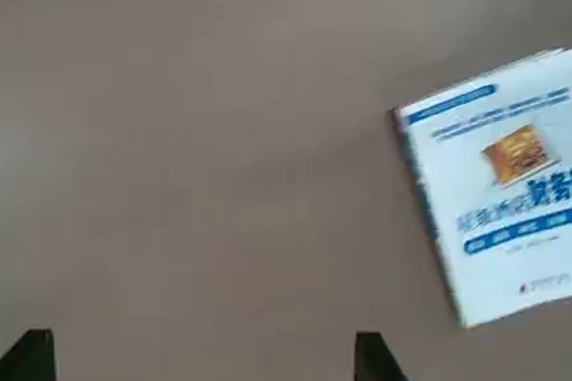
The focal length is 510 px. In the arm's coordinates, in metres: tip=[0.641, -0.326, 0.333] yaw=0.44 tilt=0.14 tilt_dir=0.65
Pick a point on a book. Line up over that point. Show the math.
Book: pixel (520, 188)
Where the gripper would land: (185, 193)
Gap right in the picture ≈ 0.325 m
Gap up in the picture ≈ 0.002 m
Picture right, in the arm's axes = (cos(yaw), sin(yaw)) = (cos(0.44), sin(0.44)) = (0.905, 0.426)
Picture up, in the arm's axes = (-sin(yaw), cos(yaw)) = (-0.426, 0.905)
Move = gap right × picture right + gap up × picture up = 0.325 × (0.905, 0.426) + 0.002 × (-0.426, 0.905) = (0.293, 0.140) m
Goal = tip + move = (0.641, -0.326) + (0.293, 0.140) = (0.934, -0.186) m
Length of the move = √(0.293² + 0.140²) = 0.325 m
Lined up before moving (within 0.02 m)? 0.325 ≥ 0.02, so no
